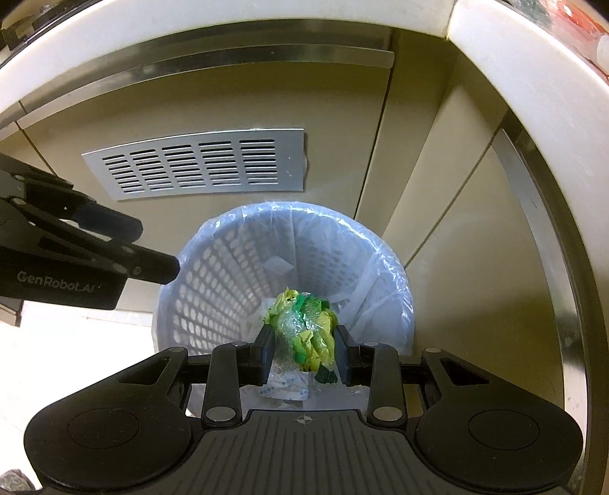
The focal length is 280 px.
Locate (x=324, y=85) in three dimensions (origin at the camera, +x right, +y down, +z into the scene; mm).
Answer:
(16, -120, 168)

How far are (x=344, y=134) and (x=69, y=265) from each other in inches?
7.98

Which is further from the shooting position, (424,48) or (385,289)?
(385,289)

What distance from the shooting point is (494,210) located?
0.123 m

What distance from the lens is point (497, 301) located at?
0.119 meters

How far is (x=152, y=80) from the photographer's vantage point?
0.510 ft

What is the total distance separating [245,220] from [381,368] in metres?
0.238

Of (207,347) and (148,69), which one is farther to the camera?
(207,347)

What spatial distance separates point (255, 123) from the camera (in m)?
0.201

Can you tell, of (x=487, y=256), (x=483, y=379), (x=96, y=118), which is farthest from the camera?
(x=96, y=118)

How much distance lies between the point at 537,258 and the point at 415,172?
0.545ft

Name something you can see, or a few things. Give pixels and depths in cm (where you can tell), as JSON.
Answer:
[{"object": "metal vent grille", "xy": [198, 163], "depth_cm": 23.9}, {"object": "clear plastic liner", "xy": [385, 262]}, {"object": "worktop", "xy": [236, 9]}, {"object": "waste basket", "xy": [213, 274], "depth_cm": 30.9}]

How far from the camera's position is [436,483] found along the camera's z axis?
0.034m

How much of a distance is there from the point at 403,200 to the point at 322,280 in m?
0.146

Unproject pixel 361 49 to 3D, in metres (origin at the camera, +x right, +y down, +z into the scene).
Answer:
(0.038, -0.133, 0.140)

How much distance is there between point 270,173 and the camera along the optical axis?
9.88 inches

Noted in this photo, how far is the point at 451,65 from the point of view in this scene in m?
0.139

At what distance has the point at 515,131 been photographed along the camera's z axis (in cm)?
9.6
